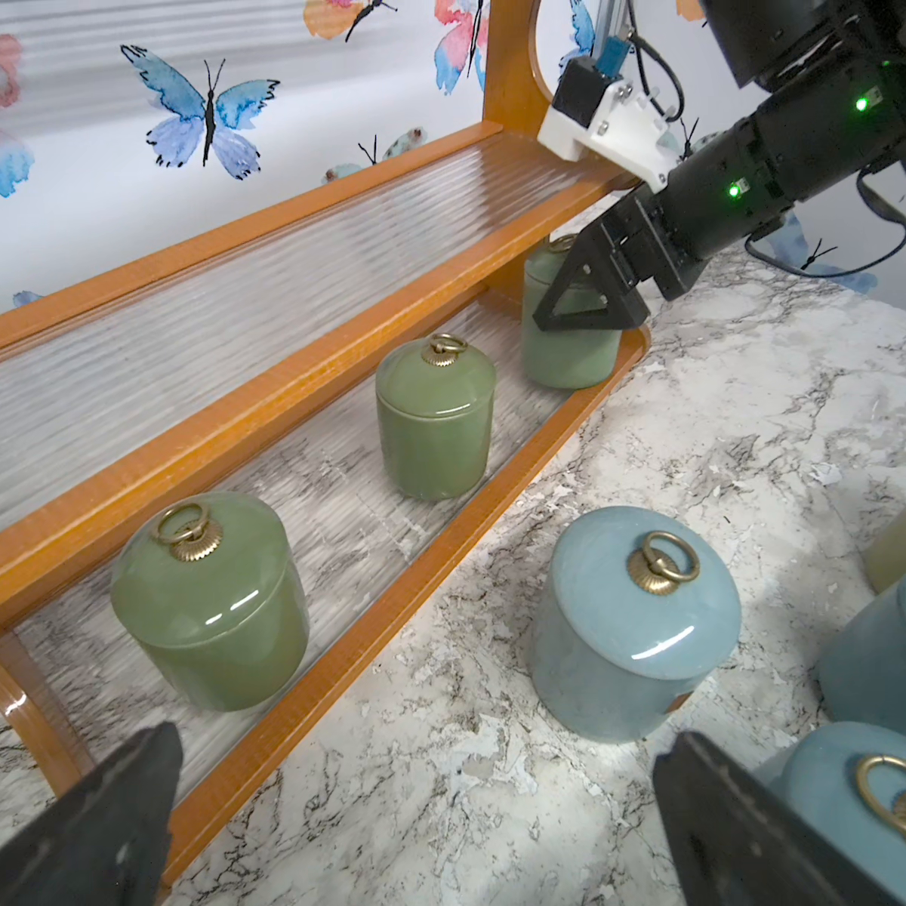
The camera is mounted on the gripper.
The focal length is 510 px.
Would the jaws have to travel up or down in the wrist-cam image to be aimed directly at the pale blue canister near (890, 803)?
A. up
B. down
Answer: B.
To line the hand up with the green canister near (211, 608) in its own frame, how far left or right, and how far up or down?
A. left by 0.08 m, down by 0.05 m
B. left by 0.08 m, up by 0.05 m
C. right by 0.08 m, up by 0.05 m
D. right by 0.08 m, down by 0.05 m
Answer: A.
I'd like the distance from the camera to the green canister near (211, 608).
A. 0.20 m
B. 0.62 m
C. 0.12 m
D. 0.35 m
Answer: A.
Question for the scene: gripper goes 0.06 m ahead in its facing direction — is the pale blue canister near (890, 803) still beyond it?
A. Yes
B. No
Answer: B.
